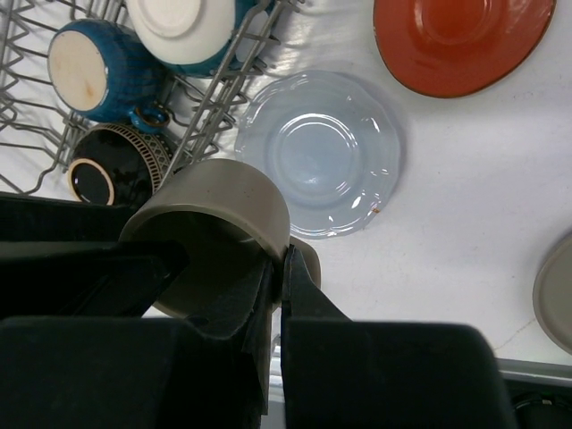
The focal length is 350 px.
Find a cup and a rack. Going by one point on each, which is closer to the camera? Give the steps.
Cup: pixel (105, 76), depth ≈ 27.9 cm
Rack: pixel (37, 113), depth ≈ 40.7 cm
Comparison: 27.9 < 40.7
Answer: cup
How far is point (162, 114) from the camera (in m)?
0.333
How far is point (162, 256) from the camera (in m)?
0.140
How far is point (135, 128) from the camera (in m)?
0.339
